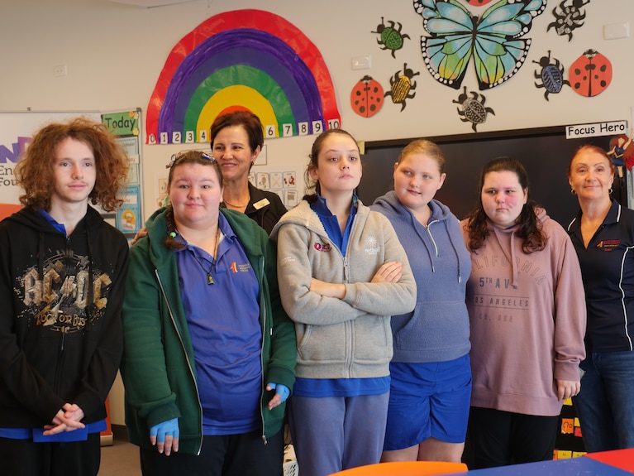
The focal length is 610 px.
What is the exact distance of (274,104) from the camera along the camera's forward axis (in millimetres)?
3927

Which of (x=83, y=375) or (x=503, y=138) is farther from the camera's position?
(x=503, y=138)

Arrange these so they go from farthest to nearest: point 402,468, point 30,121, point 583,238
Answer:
point 30,121 → point 583,238 → point 402,468

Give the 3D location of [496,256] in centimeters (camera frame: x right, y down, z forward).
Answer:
(67, 7, 227)

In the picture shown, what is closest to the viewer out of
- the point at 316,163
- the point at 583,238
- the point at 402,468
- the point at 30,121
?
the point at 402,468

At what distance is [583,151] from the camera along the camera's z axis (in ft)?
8.33

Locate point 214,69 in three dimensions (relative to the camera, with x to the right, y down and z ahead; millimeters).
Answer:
(-679, -1118, 4062)

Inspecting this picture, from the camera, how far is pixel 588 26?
318 cm

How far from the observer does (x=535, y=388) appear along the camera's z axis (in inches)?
84.0

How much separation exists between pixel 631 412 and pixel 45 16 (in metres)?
4.48

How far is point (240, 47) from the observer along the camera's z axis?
157 inches

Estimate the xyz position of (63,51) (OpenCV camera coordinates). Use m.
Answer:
(-1.84, -1.35, 4.47)

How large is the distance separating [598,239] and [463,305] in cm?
70

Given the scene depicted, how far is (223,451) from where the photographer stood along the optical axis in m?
1.83

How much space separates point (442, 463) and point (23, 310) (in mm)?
1214

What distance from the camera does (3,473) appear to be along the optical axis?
5.67ft

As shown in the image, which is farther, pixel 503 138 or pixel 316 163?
pixel 503 138

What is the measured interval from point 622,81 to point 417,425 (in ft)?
7.09

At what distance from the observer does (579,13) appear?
10.5 feet

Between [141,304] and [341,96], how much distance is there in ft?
7.47

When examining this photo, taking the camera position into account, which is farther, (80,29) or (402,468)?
(80,29)

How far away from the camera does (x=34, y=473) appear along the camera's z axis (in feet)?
5.72

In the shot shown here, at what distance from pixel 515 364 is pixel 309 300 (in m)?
0.83
